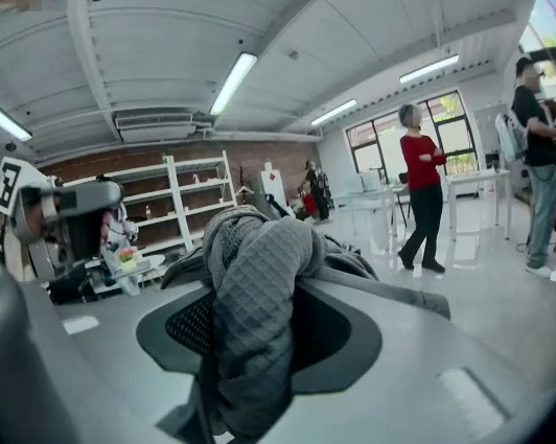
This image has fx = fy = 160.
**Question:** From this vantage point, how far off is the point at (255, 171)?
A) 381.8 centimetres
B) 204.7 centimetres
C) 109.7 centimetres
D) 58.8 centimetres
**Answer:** A

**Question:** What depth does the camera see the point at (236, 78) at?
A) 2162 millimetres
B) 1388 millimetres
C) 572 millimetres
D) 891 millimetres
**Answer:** B

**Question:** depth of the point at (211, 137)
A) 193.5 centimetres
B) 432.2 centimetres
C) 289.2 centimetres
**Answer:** C

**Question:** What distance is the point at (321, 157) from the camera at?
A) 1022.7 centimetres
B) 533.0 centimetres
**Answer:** B

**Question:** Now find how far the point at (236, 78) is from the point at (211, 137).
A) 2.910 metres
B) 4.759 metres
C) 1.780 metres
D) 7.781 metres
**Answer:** C

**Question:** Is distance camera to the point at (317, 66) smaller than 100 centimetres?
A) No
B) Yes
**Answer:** A

